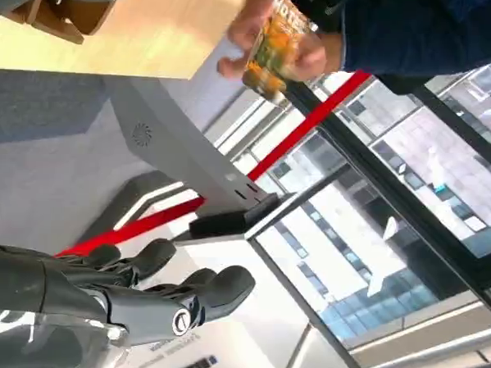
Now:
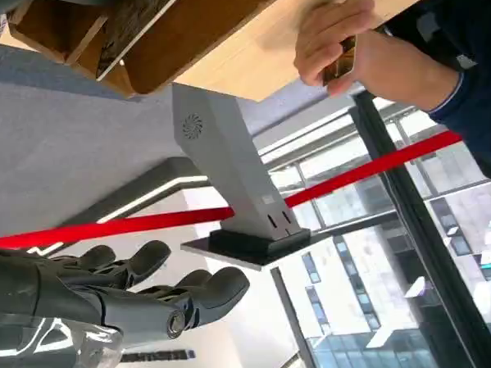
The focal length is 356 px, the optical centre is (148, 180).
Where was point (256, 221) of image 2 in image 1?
[227, 199]
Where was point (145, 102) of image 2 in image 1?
[92, 131]
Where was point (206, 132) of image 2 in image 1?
[156, 134]
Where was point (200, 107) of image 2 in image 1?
[144, 114]
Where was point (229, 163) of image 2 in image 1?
[186, 155]
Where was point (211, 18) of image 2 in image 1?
out of view
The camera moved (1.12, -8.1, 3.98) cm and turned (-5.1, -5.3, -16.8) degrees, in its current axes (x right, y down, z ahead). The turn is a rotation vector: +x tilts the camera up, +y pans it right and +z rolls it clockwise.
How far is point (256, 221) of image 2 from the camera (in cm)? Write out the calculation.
Same point in image 1: (227, 199)
Lens distortion: small
Corrected for the turn = (227, 199) rotated by (5.1, 5.3, 16.8) degrees = (257, 195)
Parallax in y = 195 - 221 = -26 px
Pixels from centre = 195 - 180 = 15 px
Depth = (focal length × move down - pixels from centre × move ahead) / parallax = (356 × (-8.1) - 15 × 3.98) / (-26) = (-2883.6 - 59.7) / (-26) = -2943.3 / (-26) = 113.2 cm
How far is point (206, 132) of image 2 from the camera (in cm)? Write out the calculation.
Same point in image 1: (156, 134)
Lens distortion: small
Corrected for the turn = (156, 134) rotated by (5.1, 5.3, 16.8) degrees = (207, 111)
Parallax in y = 111 - 132 = -21 px
Pixels from centre = 111 - 180 = -69 px
Depth = (focal length × move down - pixels from centre × move ahead) / parallax = (356 × (-8.1) - (-69) × 3.98) / (-21) = (-2883.6 - (-274.62)) / (-21) = -2608.98 / (-21) = 124.2 cm
